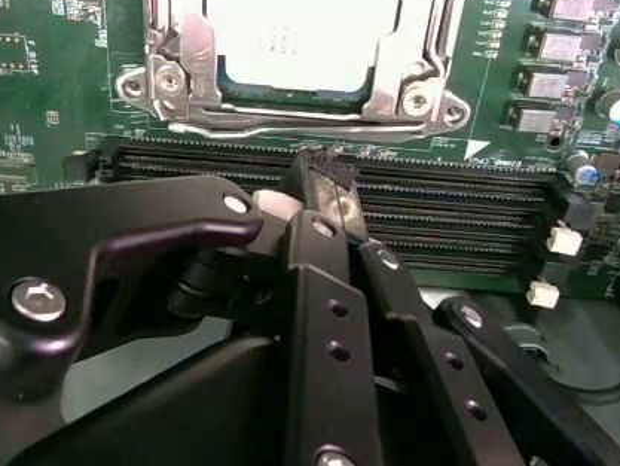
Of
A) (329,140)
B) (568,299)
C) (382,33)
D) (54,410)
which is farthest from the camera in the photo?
(568,299)

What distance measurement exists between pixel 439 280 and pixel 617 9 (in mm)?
96

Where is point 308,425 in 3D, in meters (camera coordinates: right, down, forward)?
(0.000, 0.022, 0.067)

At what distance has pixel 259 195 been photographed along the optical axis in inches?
5.08

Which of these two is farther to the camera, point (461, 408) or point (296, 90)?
point (296, 90)

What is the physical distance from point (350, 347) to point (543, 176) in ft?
0.402

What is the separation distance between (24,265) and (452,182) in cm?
13.8

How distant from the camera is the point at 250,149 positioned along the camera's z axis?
0.582 feet

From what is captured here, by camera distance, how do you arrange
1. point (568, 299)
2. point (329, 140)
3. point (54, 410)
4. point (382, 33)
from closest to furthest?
1. point (54, 410)
2. point (382, 33)
3. point (329, 140)
4. point (568, 299)

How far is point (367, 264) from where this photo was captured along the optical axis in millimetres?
122

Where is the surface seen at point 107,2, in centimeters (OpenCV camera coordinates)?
(-5.5, -6.3, 15.6)

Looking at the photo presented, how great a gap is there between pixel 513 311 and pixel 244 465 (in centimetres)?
15.7

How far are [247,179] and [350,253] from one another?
66mm

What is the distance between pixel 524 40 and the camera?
6.41 inches

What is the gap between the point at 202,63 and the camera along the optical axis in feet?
0.519

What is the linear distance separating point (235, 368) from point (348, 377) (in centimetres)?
1.6

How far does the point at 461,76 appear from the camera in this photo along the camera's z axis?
16.8 cm

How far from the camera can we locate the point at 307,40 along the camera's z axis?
0.155 metres

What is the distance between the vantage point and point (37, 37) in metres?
0.161

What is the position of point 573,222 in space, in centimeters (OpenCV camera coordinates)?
(7.5, -0.3, 17.4)

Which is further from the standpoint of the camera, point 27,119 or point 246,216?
point 27,119

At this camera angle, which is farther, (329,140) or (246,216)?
(329,140)

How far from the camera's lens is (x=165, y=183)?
10.6 centimetres
